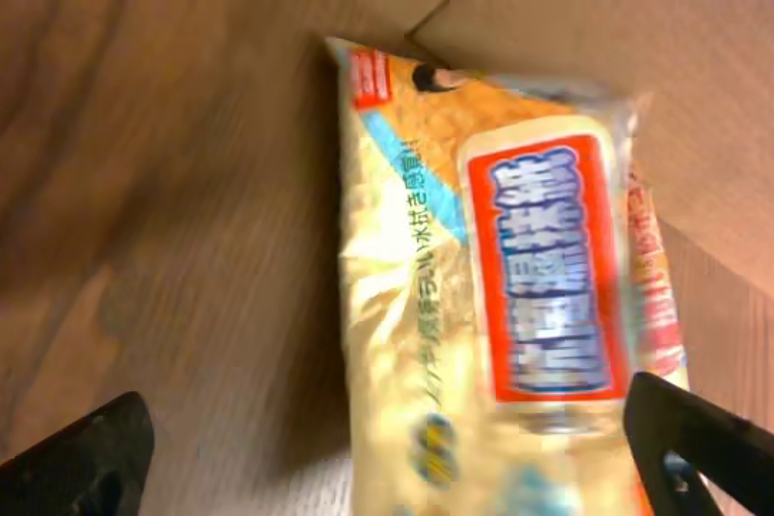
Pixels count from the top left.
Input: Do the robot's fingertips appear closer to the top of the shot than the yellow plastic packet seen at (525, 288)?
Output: no
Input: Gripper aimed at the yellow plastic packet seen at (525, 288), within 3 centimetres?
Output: no
